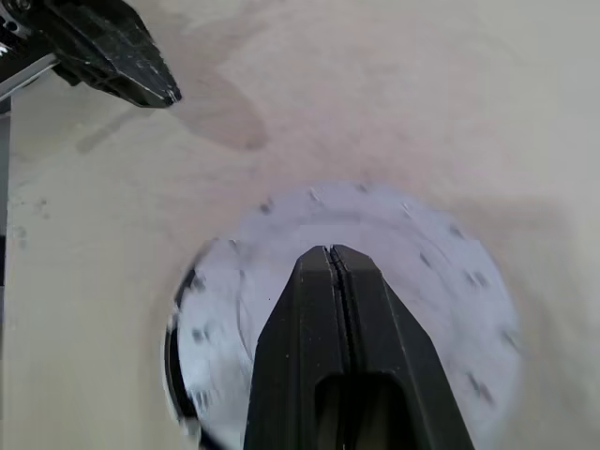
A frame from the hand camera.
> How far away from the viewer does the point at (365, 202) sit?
The point at (365, 202) sits about 12.2 cm away.
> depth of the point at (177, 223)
Its depth is about 16.8 cm.
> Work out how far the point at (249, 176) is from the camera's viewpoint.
17.6 cm from the camera.
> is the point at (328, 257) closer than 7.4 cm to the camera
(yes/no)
no
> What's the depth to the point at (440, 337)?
Around 9.6 cm.
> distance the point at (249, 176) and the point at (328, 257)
Roughly 9.0 cm in a straight line.
